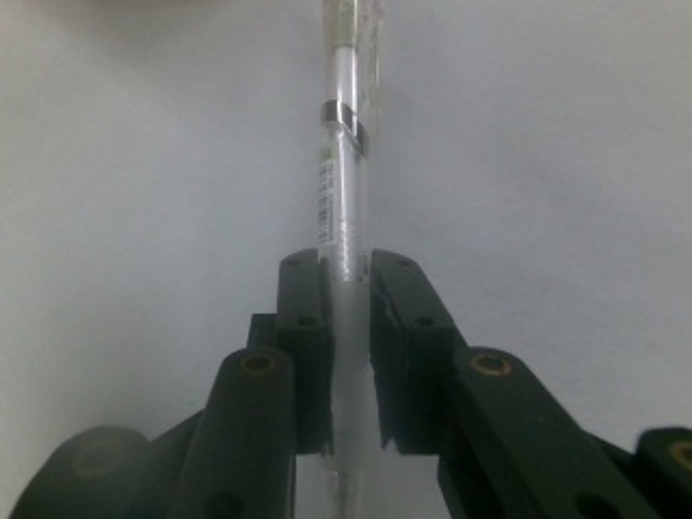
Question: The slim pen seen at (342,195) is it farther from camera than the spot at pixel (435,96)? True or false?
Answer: false

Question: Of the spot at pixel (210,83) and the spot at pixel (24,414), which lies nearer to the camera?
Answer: the spot at pixel (24,414)

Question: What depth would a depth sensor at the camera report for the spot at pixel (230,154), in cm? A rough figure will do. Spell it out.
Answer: fourteen centimetres

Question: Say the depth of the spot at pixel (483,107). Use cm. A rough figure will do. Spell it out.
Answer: fifteen centimetres

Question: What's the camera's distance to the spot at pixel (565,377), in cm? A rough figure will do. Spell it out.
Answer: thirteen centimetres

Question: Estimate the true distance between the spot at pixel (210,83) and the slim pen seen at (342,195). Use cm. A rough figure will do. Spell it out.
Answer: nine centimetres

